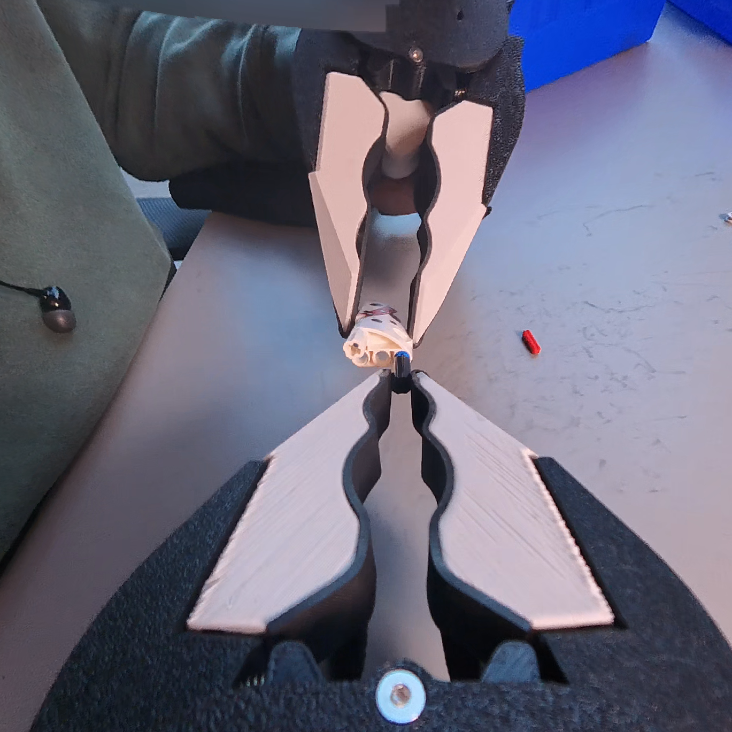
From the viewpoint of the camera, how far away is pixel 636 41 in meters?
0.475

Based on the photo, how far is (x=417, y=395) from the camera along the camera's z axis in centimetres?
12.5

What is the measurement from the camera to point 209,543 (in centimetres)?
7.5

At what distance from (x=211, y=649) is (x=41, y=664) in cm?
15.9

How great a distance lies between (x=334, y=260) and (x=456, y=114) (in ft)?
0.259

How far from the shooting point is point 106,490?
207 mm

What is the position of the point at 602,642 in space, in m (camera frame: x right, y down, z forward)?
(0.034, 0.039, 0.054)

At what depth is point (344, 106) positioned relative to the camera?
0.618 feet

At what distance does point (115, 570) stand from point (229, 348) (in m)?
0.125

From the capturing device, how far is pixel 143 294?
0.271 metres

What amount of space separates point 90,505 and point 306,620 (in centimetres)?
18.4

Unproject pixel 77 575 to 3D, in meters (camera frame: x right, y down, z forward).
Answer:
(-0.118, 0.088, 0.181)

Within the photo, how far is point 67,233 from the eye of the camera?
0.788 feet

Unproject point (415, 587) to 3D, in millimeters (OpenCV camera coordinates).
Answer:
(20, 87, 157)

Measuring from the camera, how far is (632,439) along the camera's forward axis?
0.186 m

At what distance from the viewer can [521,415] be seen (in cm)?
20.3
